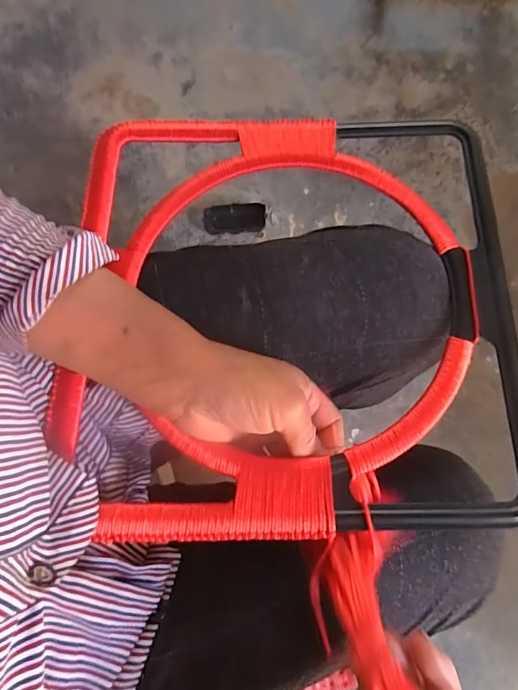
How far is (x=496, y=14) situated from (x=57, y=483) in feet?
3.769

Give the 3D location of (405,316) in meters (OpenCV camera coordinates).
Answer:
(0.107, -0.021, 0.321)

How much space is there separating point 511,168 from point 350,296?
70.7 cm

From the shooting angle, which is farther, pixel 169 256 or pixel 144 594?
pixel 169 256

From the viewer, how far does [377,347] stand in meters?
0.326

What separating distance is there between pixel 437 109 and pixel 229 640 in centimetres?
88.6

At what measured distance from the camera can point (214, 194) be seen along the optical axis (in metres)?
0.803

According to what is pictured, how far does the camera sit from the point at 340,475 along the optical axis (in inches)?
11.82

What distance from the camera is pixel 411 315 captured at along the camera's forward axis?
12.65 inches

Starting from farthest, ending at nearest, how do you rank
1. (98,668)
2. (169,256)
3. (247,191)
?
1. (247,191)
2. (169,256)
3. (98,668)

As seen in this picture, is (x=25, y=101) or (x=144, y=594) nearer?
(x=144, y=594)

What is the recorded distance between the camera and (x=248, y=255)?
13.19 inches

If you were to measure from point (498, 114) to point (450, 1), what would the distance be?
0.916 feet

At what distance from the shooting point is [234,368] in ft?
0.908

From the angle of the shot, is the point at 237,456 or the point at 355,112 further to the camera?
the point at 355,112

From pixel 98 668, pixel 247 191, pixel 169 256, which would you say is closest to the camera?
pixel 98 668

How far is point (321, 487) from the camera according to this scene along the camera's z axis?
296mm

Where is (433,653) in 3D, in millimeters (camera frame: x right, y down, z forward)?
(102, 179, 264)

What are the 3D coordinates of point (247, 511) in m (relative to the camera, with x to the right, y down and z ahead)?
(-0.007, 0.107, 0.294)

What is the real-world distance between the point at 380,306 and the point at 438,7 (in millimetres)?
923

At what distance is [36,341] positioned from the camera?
299 millimetres

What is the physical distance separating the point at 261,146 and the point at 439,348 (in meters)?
0.224

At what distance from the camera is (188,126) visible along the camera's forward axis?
0.387 meters
